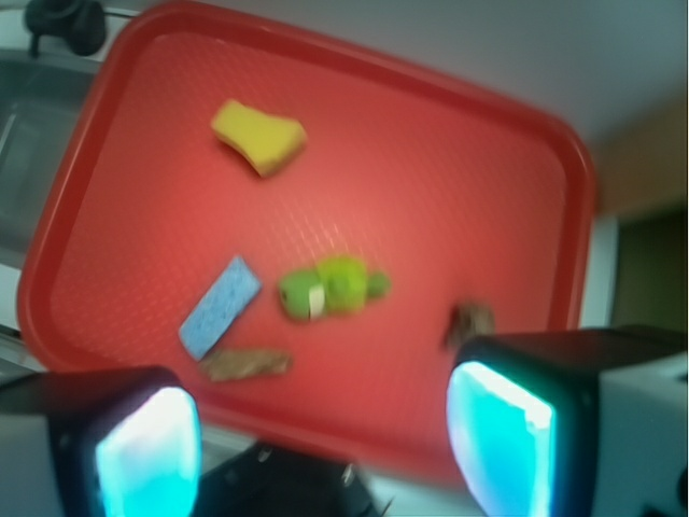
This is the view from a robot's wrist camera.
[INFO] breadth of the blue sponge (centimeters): 2.5
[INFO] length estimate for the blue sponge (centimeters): 6.4
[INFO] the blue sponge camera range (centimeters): 23.3
